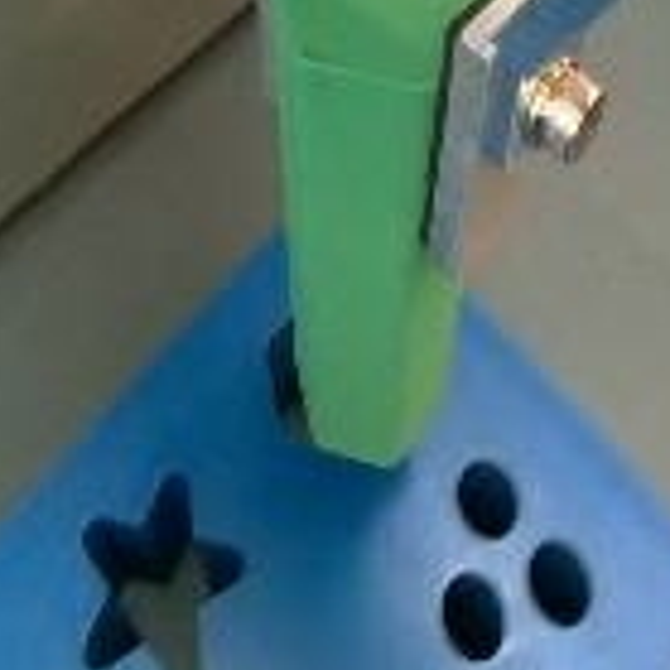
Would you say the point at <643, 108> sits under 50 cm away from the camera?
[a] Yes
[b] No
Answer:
[a]
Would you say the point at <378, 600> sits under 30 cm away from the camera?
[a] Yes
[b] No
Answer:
[a]
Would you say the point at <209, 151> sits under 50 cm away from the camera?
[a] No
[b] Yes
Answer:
[b]
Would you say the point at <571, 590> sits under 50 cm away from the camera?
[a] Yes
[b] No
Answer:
[a]
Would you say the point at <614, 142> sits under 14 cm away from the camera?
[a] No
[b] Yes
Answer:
[a]
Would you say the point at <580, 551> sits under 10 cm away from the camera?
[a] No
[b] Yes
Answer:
[a]
